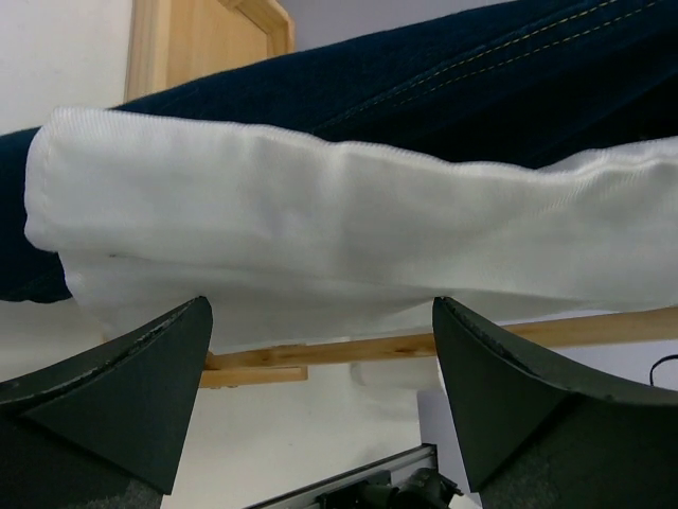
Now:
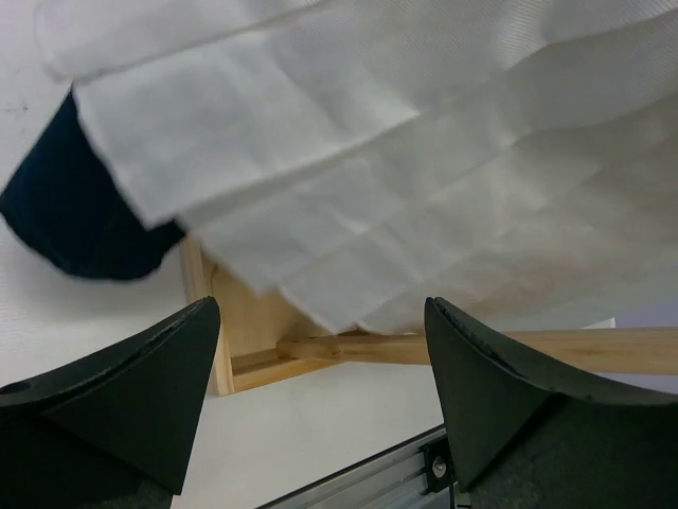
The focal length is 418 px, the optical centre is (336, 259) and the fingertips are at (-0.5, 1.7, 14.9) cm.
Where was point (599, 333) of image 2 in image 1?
[535, 325]
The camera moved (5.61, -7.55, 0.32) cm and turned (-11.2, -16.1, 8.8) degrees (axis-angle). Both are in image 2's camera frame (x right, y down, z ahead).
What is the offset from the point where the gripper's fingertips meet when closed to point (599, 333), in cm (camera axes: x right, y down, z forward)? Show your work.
Same point in image 1: (535, 325)
Lens distortion: small
With the camera's turn undone = (535, 325) rotated by (11.2, 16.1, -8.8) degrees = (708, 200)
Parallax in y = 200 - 333 = -133 px
Pixels from centre = 200 - 259 = -59 px
Depth = (focal length * move down - pixels from centre * move ahead) / parallax = (418 * (-7.55) - (-59) * 0.32) / (-133) = (-3155.9 - (-18.88)) / (-133) = -3137.02 / (-133) = 23.6 cm
Right of the camera ~ 15.0 cm
Down from the camera ~ 4.2 cm
Offset = (right, down, depth) - fingertips = (15.0, 4.2, 23.6) - (-0.5, 1.7, 14.9) = (15.5, 2.5, 8.7) cm
Between the fingers? no
